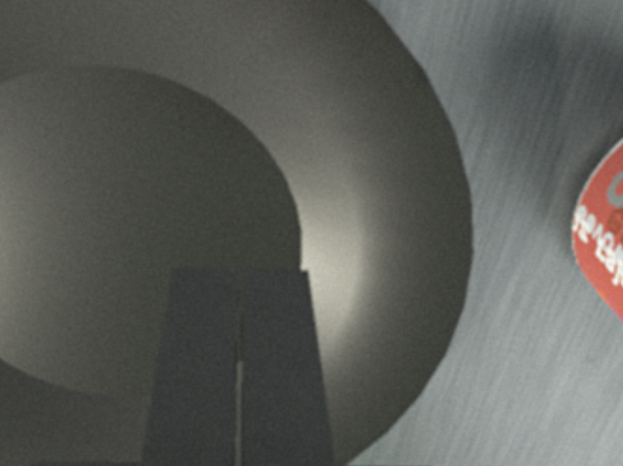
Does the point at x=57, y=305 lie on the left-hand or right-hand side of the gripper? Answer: Easy: left.
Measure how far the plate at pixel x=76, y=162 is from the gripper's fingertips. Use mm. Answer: About 76mm straight-line.
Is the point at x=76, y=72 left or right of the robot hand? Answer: Left, as far as I can tell.
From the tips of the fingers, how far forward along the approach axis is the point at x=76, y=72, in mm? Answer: About 63mm.
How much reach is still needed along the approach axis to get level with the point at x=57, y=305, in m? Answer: I'd say 0.060m.
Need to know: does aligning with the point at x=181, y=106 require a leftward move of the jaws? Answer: Yes.
